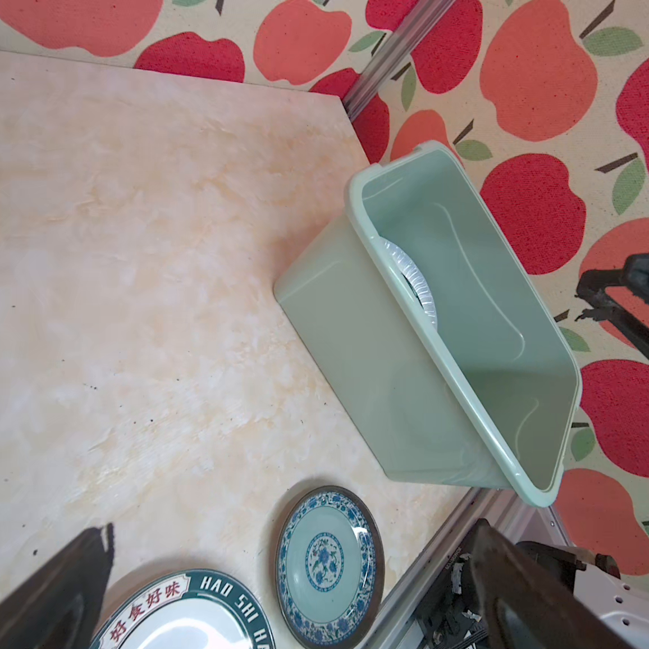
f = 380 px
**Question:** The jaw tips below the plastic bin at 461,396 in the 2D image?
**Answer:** Yes.

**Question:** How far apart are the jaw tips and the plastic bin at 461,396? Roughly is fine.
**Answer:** 30 cm.

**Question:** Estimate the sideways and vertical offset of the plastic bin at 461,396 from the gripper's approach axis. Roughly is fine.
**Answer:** Right 16 cm, down 12 cm.

